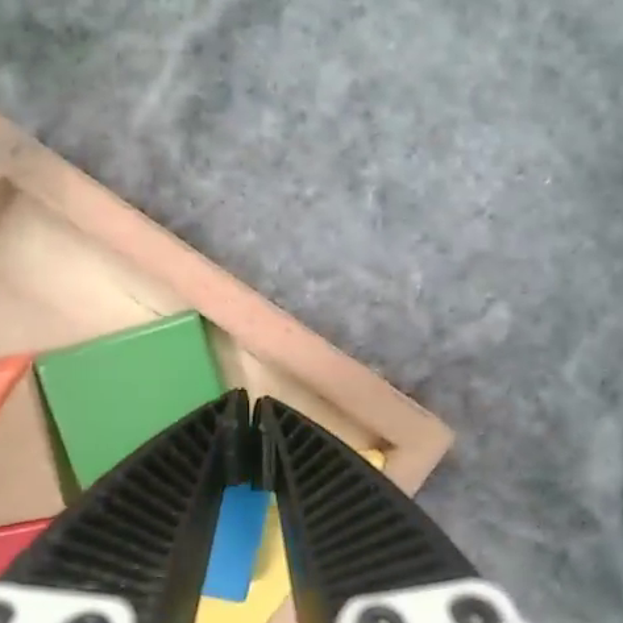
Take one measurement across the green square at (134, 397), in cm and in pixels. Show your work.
Physical span ~ 3.5 cm
Edge pixels: (56, 423), (216, 370)
Apparent span = sqrt((216 - 56)**2 + (423 - 370)**2) = 169 px
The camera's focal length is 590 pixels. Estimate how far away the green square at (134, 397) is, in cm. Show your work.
Distance = focal length * physical span / apparent span = 590 * 3.5 / 169 = 12.2 cm
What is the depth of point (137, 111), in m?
0.128
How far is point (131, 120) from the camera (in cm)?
12.8
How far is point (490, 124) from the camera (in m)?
0.133
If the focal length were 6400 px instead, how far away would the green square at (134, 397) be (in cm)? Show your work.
Distance = focal length * physical span / apparent span = 6400 * 3.5 / 169 = 132.5 cm
